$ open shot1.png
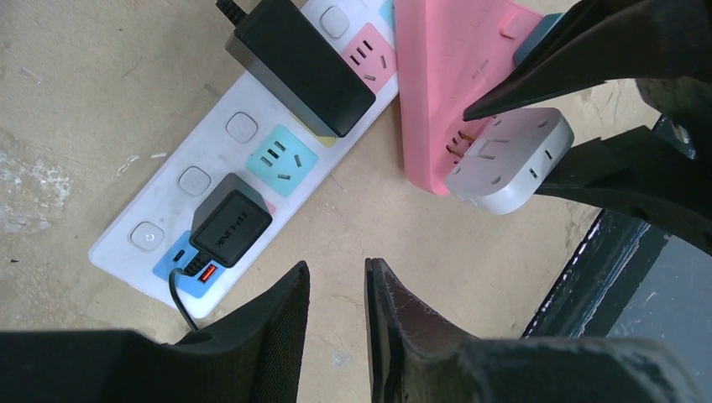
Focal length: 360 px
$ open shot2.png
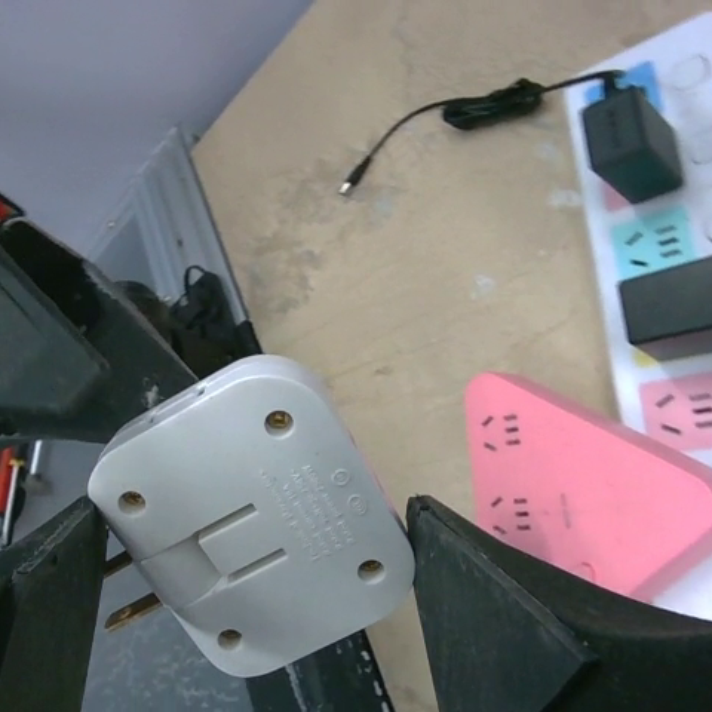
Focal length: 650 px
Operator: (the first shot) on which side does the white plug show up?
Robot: Right
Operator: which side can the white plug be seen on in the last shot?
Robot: Left
